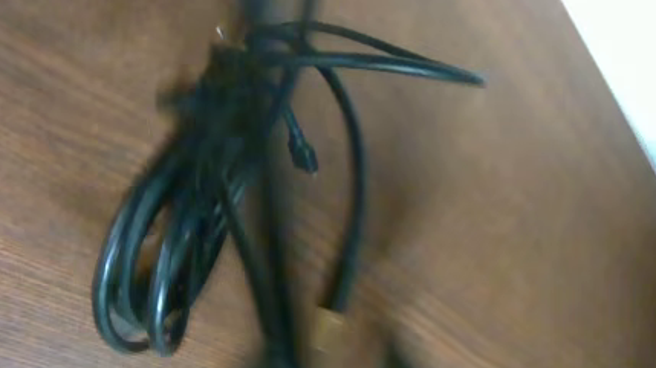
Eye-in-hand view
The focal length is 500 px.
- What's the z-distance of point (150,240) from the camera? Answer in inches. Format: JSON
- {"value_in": 10.7}
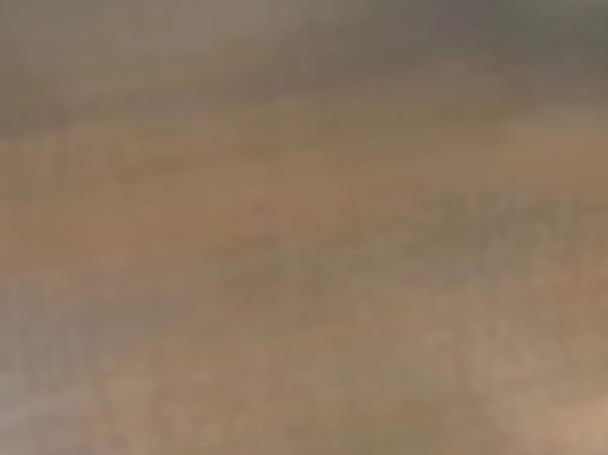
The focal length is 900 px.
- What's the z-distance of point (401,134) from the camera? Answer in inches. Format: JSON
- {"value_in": 20.3}
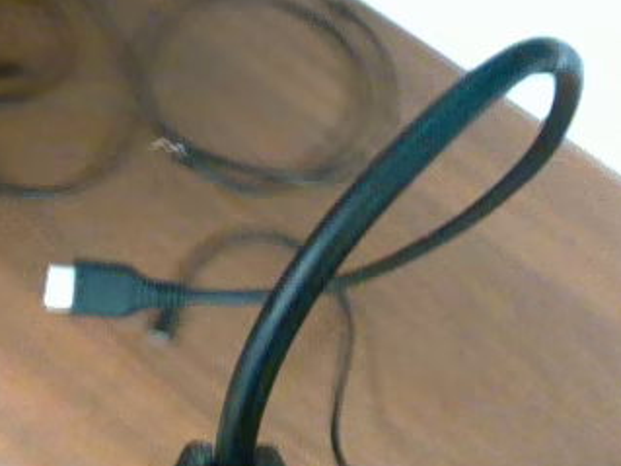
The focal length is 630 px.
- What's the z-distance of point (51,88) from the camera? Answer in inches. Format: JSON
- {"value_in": 21.3}
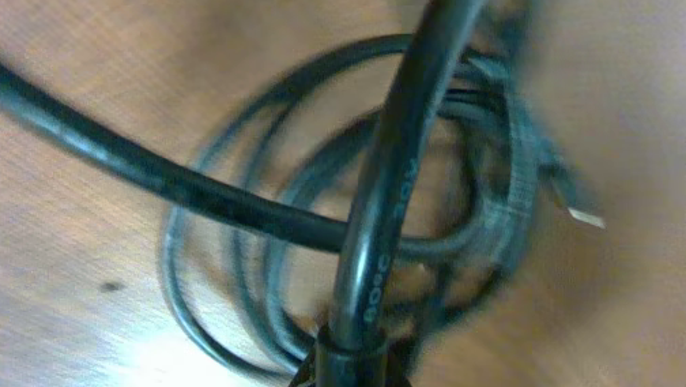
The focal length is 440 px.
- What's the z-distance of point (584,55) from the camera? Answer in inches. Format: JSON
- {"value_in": 7.7}
